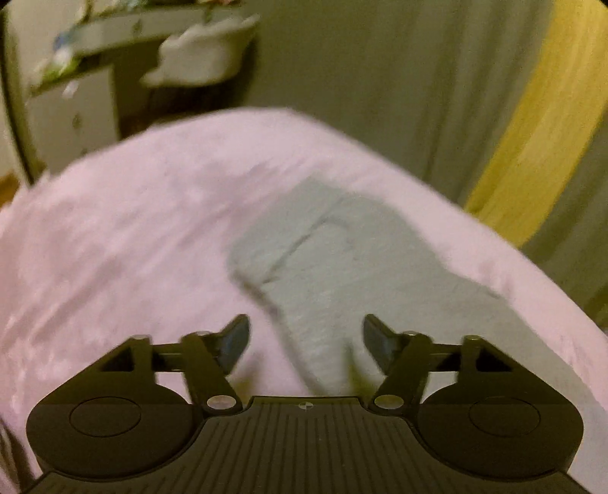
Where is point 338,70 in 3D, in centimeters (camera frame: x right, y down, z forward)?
(11.6, -83.1, 105.6)

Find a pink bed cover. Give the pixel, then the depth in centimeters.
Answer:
(133, 236), 27.4 centimeters

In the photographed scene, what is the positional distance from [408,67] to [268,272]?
1.087 meters

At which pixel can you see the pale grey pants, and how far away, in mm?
[334, 266], 275 mm

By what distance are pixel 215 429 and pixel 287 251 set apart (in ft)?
0.707

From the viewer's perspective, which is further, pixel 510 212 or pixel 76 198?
pixel 510 212

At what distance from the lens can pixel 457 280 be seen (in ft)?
1.041

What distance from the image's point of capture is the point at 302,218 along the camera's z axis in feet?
0.942

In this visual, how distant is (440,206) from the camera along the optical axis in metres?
0.453

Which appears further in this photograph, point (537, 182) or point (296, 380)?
point (537, 182)

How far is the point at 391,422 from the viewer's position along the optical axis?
0.174 ft

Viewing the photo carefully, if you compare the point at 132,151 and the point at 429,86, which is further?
the point at 429,86

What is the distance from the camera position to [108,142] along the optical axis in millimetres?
1089

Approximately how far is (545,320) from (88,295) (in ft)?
2.086

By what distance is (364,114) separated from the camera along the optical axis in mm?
1103

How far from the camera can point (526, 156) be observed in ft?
2.613

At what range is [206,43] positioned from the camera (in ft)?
2.934

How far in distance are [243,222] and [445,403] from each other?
302 millimetres

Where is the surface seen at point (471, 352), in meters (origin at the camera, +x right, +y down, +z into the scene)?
(0.055, 0.034, 0.080)
